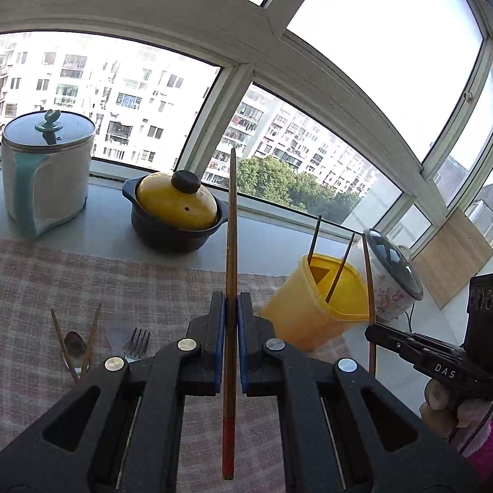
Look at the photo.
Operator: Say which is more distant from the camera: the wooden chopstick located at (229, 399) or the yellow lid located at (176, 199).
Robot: the yellow lid
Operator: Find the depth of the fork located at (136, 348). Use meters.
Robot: 0.254 meters
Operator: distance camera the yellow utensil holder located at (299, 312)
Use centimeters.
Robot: 29.5 centimeters
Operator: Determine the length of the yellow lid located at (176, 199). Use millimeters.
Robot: 142 millimeters
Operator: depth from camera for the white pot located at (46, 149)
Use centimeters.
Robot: 21.7 centimeters
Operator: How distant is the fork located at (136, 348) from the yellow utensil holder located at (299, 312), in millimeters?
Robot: 217 millimeters
